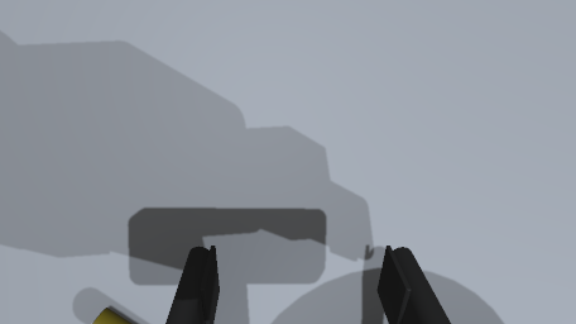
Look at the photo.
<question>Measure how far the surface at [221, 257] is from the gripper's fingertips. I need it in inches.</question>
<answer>1.3</answer>
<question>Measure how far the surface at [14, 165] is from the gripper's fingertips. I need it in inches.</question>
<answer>4.5</answer>
